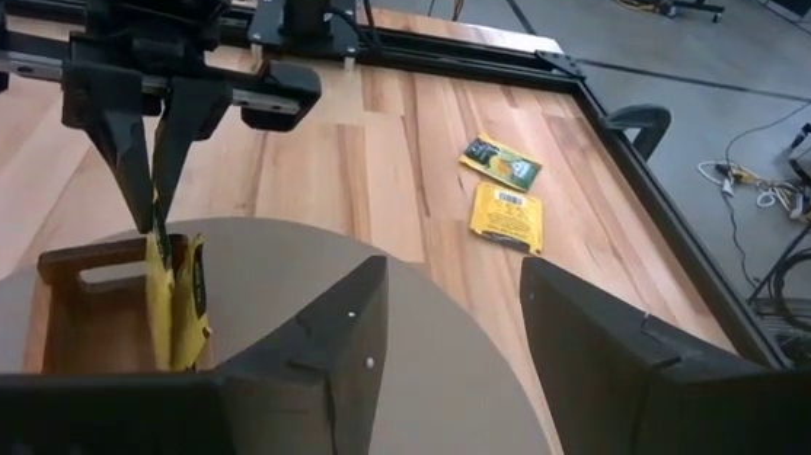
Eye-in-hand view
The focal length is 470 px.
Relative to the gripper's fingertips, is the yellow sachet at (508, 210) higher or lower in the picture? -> Higher.
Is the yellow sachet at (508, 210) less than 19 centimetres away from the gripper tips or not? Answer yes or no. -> No.
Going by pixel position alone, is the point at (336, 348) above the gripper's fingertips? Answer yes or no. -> No.
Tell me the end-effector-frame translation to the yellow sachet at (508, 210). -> 7.5 centimetres right, 11.0 centimetres down, 30.9 centimetres forward.
